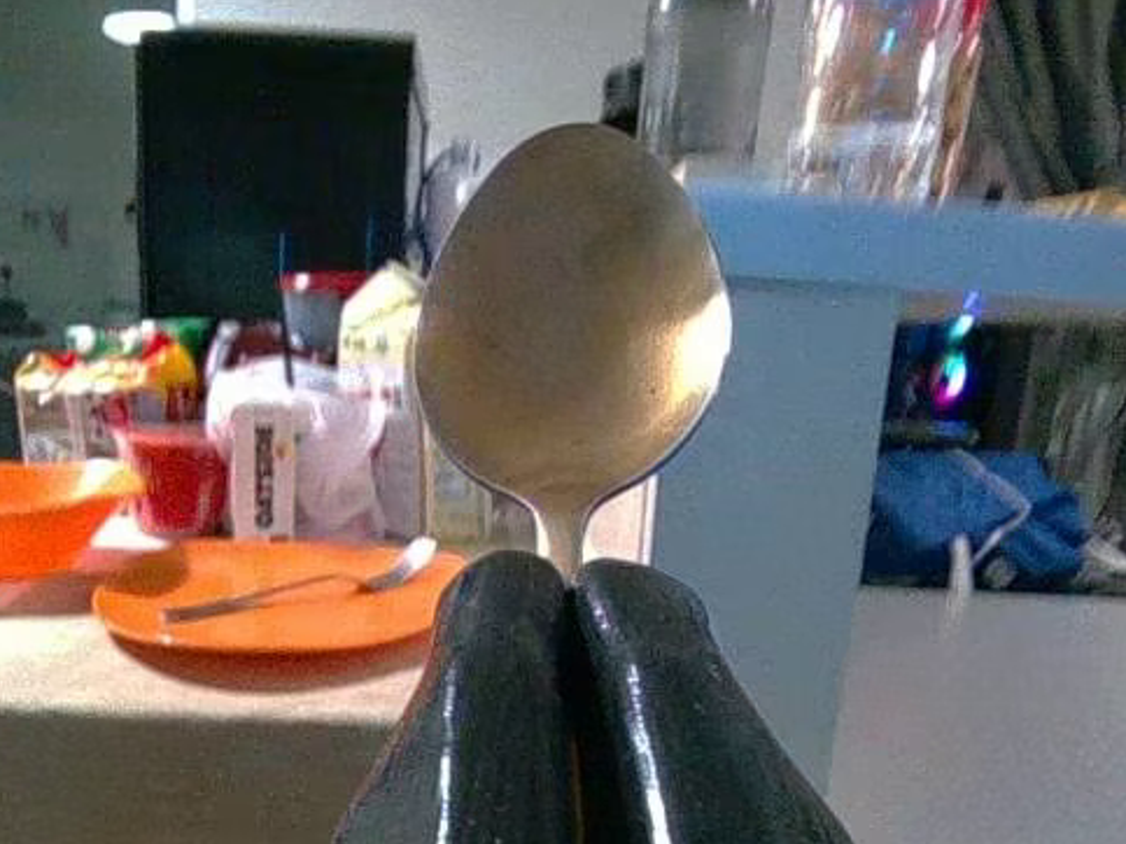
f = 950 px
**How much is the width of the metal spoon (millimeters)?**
46 millimeters

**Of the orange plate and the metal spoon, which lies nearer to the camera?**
the metal spoon

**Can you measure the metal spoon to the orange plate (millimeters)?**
464 millimeters

